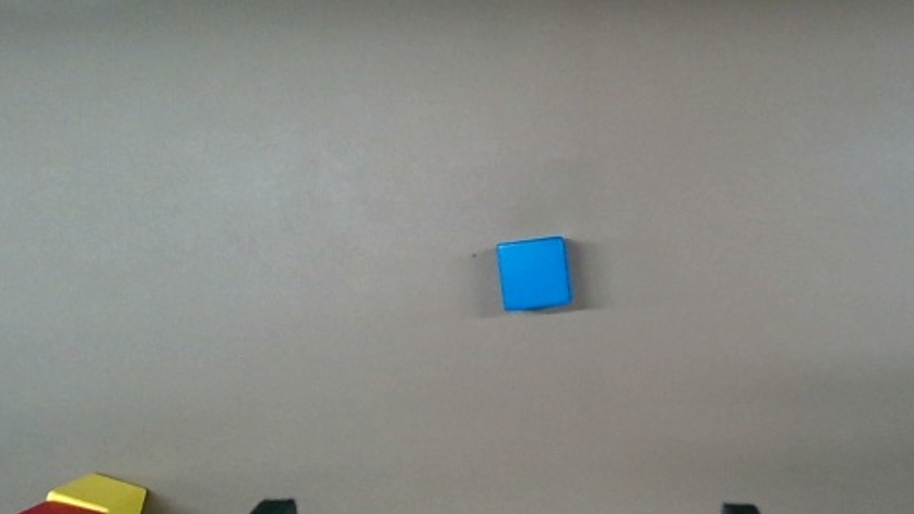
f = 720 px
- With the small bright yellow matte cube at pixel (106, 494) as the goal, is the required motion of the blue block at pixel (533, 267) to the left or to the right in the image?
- Left
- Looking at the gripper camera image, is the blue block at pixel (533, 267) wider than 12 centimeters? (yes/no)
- No
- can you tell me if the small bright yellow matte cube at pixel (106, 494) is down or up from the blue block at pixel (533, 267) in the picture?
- Down
